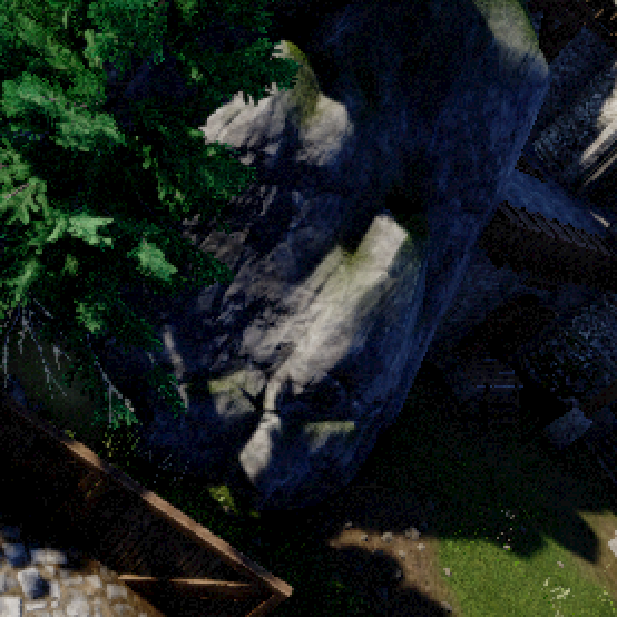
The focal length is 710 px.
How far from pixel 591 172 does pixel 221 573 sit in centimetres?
2140

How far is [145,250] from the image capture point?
7.99 meters

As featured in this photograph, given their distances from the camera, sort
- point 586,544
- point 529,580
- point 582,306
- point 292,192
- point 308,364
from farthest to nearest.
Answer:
1. point 582,306
2. point 586,544
3. point 529,580
4. point 308,364
5. point 292,192

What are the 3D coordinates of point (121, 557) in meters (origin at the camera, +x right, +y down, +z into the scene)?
(-2.66, 3.53, 10.57)

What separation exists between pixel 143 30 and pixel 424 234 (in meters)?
8.35

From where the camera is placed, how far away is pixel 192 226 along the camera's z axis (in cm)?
1297

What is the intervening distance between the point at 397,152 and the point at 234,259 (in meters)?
3.97

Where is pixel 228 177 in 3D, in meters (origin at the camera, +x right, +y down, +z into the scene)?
(-0.98, -1.66, 8.79)

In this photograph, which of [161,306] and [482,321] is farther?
[482,321]

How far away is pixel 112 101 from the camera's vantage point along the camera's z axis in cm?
898

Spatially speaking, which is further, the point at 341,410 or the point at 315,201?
the point at 341,410

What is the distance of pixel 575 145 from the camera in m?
26.6

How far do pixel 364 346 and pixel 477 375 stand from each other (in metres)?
9.61

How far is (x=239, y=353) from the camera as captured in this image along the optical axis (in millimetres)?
14086

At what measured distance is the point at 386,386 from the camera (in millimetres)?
15349

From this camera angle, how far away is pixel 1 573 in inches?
369

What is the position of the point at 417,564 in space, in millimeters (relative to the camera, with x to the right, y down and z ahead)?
(2524, 5781, 16660)

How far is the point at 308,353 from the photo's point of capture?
557 inches

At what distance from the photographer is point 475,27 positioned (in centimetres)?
1436

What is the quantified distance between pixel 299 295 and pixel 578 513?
13.8 metres

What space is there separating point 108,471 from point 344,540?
773 cm

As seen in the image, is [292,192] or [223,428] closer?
[292,192]

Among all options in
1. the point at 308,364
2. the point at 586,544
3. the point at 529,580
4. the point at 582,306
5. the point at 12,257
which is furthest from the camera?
the point at 582,306
